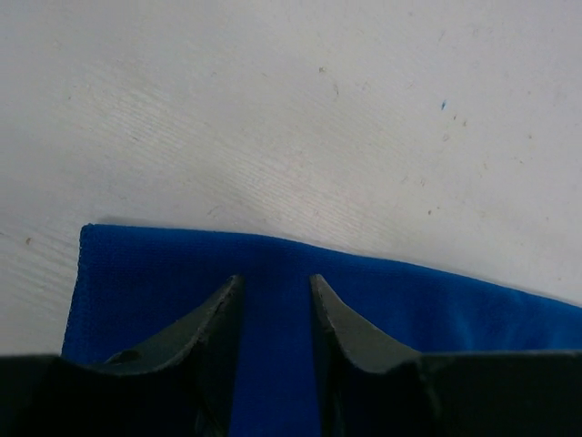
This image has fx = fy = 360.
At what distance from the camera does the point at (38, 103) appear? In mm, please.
149 mm, roughly.
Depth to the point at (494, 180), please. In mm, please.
It's roughly 221 mm from the lens.
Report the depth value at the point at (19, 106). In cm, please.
14.7 cm, roughly.
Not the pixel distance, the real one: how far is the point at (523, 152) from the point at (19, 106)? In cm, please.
About 27.5 cm.
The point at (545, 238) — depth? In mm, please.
Close to 237 mm.
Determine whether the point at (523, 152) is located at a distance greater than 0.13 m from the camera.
Yes.
